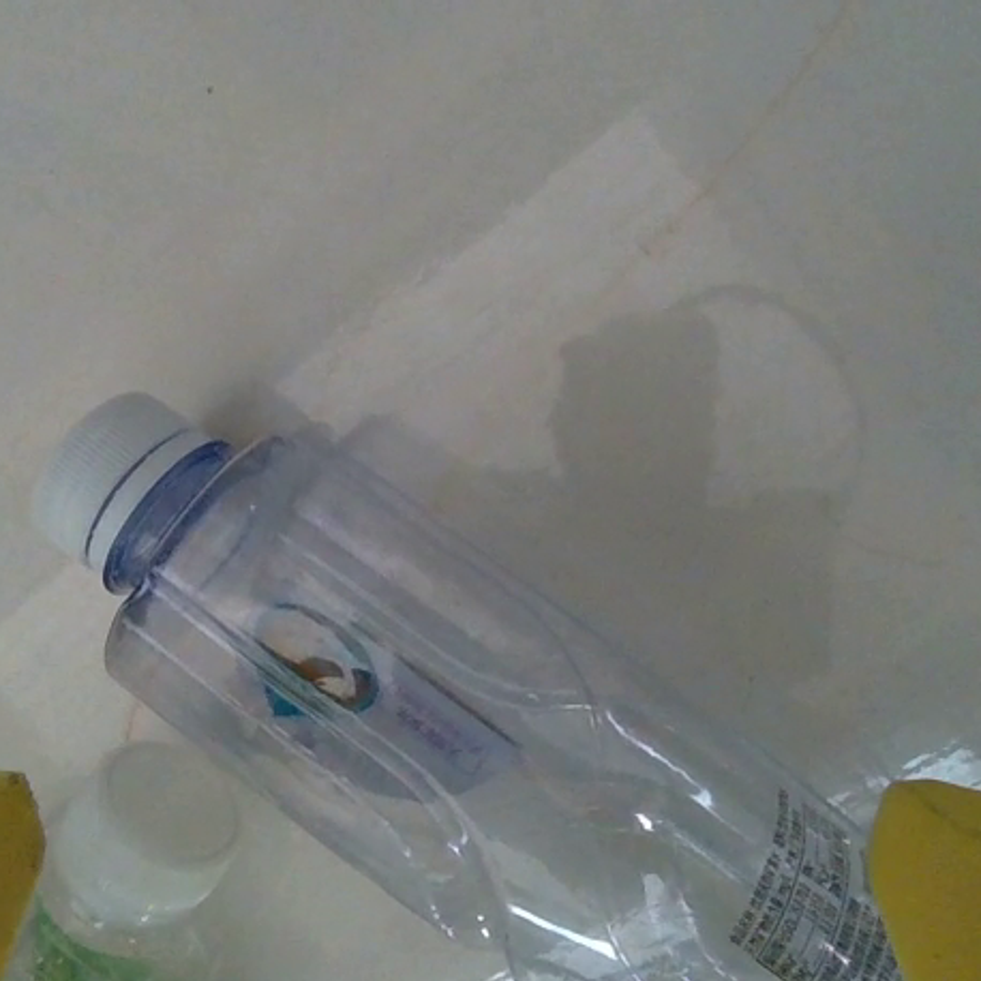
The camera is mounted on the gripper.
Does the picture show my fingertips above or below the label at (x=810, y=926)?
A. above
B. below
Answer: A
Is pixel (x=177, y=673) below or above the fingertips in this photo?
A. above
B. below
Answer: A
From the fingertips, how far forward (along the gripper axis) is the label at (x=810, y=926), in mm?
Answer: 13 millimetres.
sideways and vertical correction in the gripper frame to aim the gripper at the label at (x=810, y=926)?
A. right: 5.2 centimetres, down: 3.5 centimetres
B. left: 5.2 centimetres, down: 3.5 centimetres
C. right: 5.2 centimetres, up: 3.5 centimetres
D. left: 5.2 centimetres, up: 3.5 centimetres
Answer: A
